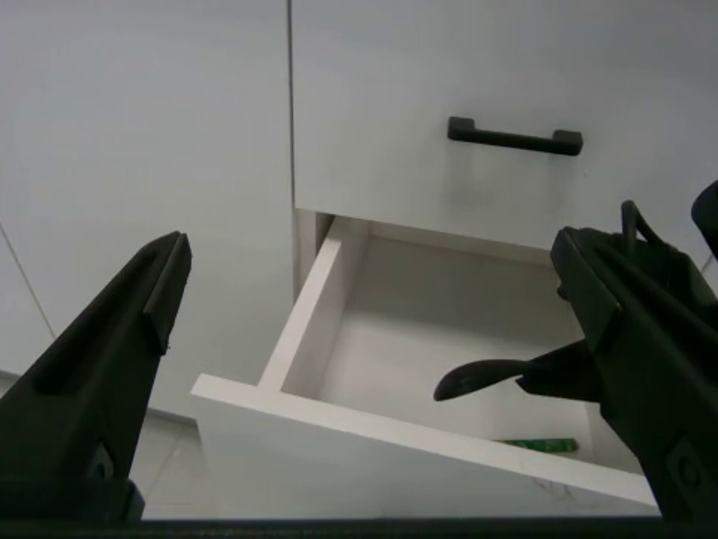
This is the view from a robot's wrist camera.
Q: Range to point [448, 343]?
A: around 588 mm
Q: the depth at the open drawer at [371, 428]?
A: around 309 mm
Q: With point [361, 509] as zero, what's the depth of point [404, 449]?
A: around -54 mm
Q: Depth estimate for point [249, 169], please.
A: around 464 mm
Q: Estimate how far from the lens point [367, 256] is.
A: around 678 mm
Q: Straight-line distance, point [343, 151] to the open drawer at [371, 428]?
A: around 242 mm
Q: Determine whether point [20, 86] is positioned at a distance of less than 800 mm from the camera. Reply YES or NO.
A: YES
